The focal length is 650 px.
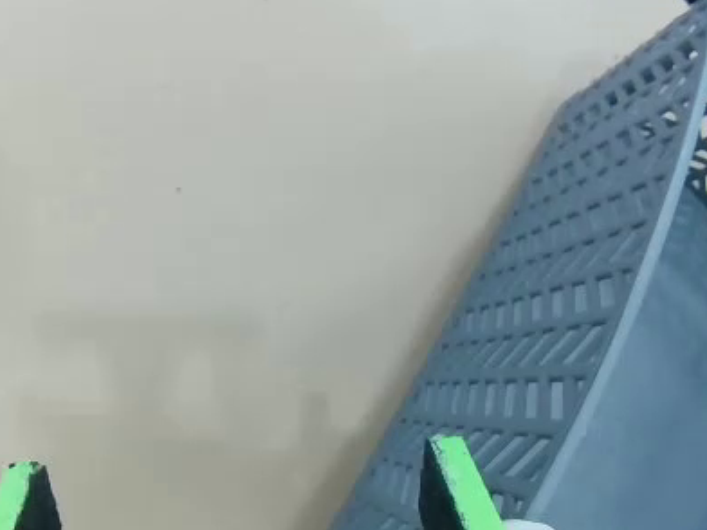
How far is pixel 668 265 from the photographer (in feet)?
1.056

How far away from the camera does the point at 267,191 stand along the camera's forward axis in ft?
0.853

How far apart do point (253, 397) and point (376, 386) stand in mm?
50

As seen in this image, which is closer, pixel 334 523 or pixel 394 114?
pixel 334 523

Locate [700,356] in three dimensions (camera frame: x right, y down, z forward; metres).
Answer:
(0.191, 0.046, 0.321)

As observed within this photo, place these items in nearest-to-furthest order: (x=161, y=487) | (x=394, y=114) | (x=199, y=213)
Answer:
(x=161, y=487), (x=199, y=213), (x=394, y=114)

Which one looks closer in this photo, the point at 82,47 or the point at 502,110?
the point at 82,47

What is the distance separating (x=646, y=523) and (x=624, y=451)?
43 mm

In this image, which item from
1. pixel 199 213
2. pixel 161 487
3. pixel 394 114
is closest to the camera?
pixel 161 487

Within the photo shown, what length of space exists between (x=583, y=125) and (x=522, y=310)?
0.319ft

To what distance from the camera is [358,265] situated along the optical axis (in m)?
0.267

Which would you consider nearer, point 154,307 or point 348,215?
point 154,307

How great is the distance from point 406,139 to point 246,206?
0.079 meters

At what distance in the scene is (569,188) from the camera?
0.239 meters

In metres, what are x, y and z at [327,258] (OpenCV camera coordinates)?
(-0.010, -0.003, 0.263)

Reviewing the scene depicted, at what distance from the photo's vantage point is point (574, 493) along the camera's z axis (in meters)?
0.282

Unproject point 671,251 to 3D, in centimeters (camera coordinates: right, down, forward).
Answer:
(17.2, -0.9, 32.4)

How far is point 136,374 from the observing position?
23.2 cm

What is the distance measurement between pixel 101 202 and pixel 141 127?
0.035 meters

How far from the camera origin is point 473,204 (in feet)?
0.952

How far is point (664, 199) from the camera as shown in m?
0.167

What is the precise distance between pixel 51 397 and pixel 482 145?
21.5cm

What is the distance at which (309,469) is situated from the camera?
0.247 metres
